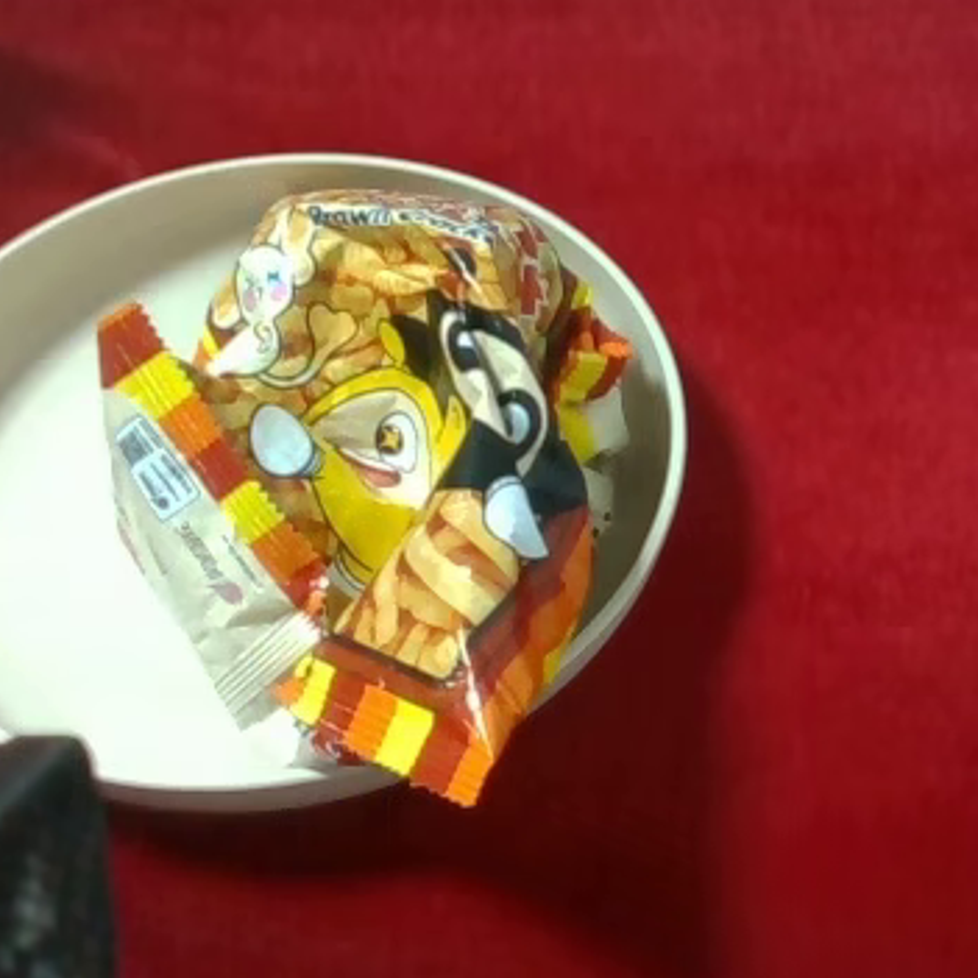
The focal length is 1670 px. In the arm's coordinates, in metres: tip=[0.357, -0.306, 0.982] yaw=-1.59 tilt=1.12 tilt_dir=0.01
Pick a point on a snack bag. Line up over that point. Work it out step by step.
Snack bag: at (377, 475)
Spot straight below the gripper: below the picture
Gap right in the picture ≈ -0.095 m
Gap up in the picture ≈ 0.209 m
Picture right, in the arm's axes = (cos(yaw), sin(yaw)) = (cos(-1.59), sin(-1.59)) = (-0.019, -1.000)
Picture up, in the arm's axes = (-sin(yaw), cos(yaw)) = (1.000, -0.019)
Move = gap right * picture right + gap up * picture up = -0.095 * (-0.019, -1.000) + 0.209 * (1.000, -0.019) = (0.211, 0.091) m
Goal = tip + move = (0.357, -0.306) + (0.211, 0.091) = (0.568, -0.215) m
Distance to move = sqrt(0.211^2 + 0.091^2) = 0.230 m
Lined up already (within 0.02 m)? 0.230 >= 0.02, so no
